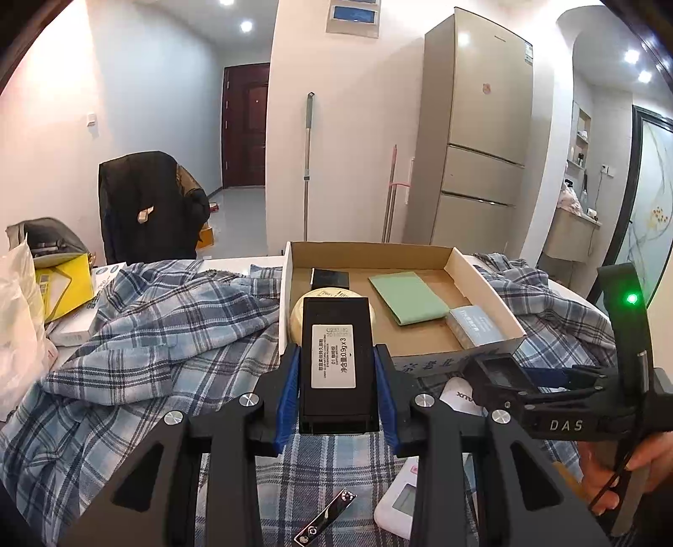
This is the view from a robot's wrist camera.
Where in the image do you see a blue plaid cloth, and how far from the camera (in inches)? (167,319), 8.4 inches
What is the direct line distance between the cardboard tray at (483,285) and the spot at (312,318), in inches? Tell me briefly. 9.9 inches or so.
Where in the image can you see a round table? This photo doesn't show any round table.
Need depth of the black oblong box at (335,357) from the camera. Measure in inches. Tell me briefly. Maybe 4.5 inches.
